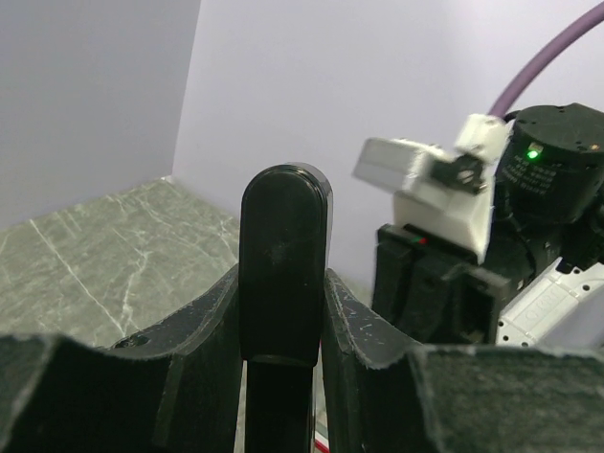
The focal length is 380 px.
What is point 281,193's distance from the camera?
11.0cm

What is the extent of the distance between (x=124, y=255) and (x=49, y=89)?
290mm

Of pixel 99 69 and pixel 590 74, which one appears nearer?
pixel 590 74

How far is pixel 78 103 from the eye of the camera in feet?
2.110

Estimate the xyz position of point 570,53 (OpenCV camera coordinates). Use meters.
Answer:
(0.409, -0.263, 0.567)

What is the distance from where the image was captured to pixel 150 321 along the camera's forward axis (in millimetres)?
553

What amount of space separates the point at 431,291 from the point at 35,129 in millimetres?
666

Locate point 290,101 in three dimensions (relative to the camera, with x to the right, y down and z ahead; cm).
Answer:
(-2.4, -25.6, 77.5)

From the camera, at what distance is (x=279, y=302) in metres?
0.105

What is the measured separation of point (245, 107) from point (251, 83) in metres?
0.052

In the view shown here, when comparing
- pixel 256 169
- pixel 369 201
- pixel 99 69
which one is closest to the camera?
pixel 99 69

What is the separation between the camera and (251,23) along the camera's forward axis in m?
0.752

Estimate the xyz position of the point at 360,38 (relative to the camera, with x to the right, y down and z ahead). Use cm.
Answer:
(10.6, -34.1, 68.1)

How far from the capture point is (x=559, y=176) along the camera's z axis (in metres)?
0.211

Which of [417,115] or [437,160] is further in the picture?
[417,115]

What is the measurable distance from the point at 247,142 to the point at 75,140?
0.338m

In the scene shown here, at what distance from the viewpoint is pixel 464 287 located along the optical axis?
0.654 ft

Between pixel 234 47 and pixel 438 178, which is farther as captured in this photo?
pixel 234 47

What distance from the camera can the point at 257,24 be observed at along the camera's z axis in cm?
74.7

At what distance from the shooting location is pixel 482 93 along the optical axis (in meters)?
0.633

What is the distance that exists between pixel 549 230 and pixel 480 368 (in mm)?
258

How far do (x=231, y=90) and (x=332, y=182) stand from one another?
0.301 meters

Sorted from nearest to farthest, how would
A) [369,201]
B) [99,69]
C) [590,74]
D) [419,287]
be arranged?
[419,287]
[590,74]
[99,69]
[369,201]
